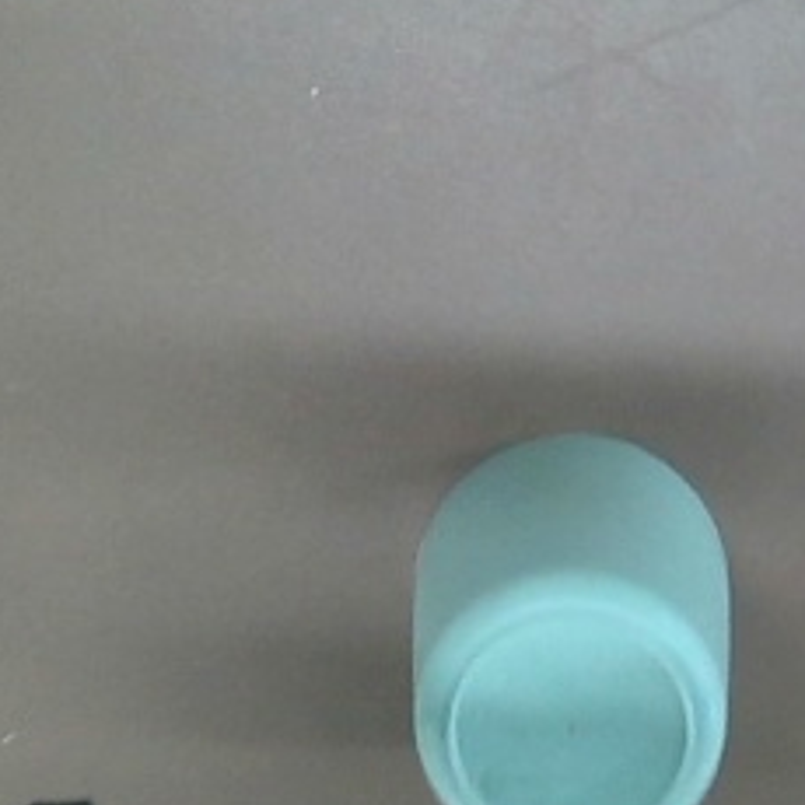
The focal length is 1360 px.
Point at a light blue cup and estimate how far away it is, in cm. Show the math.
Pixel: (572, 593)
Opposite edges: (414, 652), (726, 652)
Size in pixels = 726 - 414 = 312 px
Physical size ≈ 5.7 cm
Distance = focal length * physical size / size in pixels = 1360 * 5.7 / 312 = 24.8 cm
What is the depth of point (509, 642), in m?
0.24
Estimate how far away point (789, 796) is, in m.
0.33
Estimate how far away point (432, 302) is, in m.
0.32
